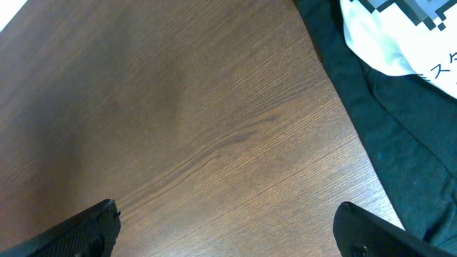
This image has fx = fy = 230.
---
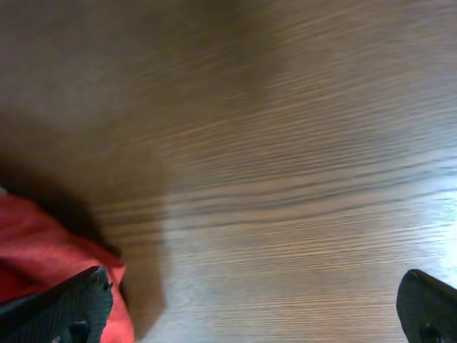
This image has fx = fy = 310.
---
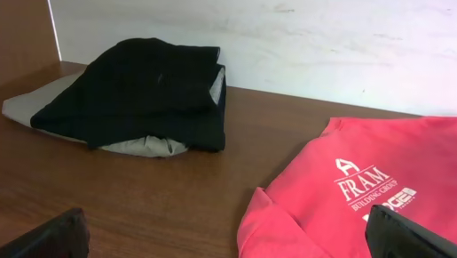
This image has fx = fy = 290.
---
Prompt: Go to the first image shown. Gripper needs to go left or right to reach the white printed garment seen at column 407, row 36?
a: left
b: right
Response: b

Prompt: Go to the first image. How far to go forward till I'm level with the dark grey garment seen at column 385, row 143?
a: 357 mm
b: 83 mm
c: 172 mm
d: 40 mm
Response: c

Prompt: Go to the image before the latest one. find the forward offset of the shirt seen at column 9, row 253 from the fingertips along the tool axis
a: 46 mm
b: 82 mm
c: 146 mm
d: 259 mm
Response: b

